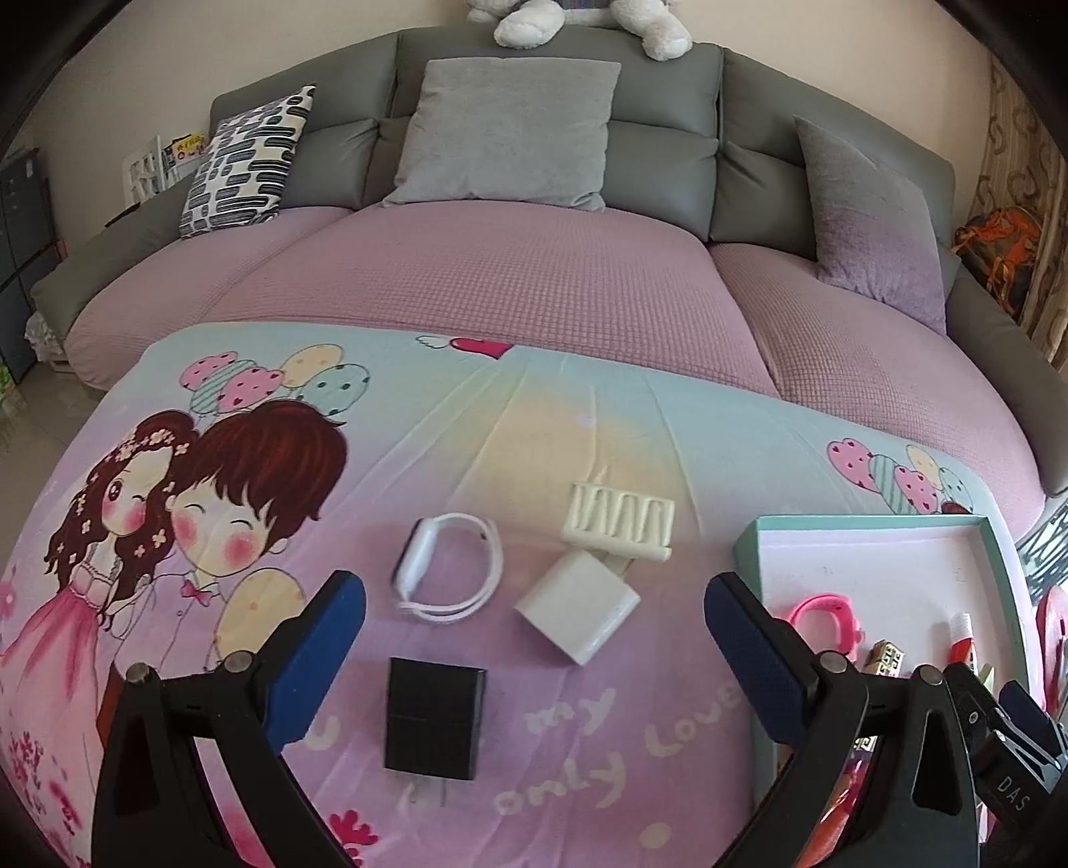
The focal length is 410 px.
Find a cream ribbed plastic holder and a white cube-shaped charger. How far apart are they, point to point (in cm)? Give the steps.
Cream ribbed plastic holder: at (621, 525), depth: about 17.8 cm
White cube-shaped charger: at (578, 616), depth: about 16.9 cm
Gap across the image: about 4.4 cm
Depth gap = 17.8 - 16.9 = 0.9 cm
Total distance = sqrt(gap across the image^2 + depth gap^2) = sqrt(4.4^2 + 0.9^2) = 4.5 cm
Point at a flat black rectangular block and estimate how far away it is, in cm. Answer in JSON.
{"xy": [434, 718], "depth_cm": 13.7}
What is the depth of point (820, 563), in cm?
20.4
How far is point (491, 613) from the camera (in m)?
0.192
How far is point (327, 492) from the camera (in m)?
0.225
